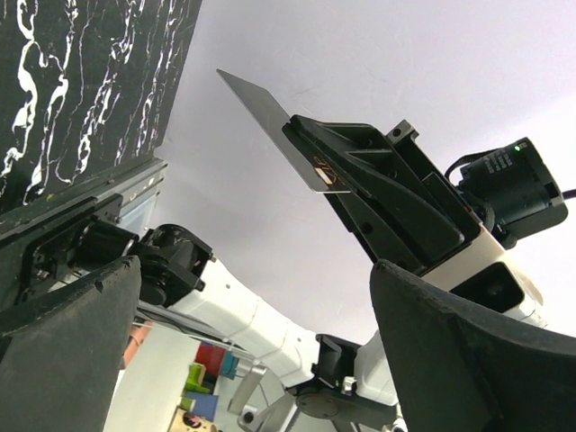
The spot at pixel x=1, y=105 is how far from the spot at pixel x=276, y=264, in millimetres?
570
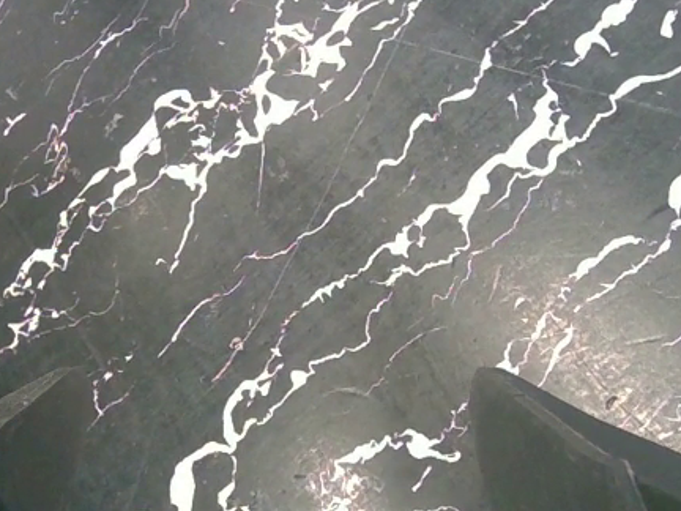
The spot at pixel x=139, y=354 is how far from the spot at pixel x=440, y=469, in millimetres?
143
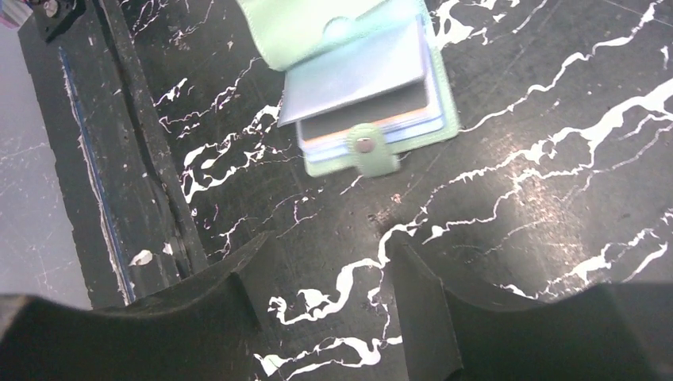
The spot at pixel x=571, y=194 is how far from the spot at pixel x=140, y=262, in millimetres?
340
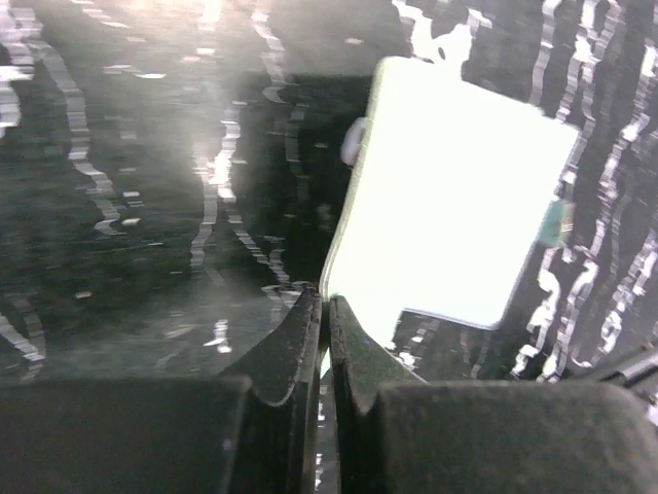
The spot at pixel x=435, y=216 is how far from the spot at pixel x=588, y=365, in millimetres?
323
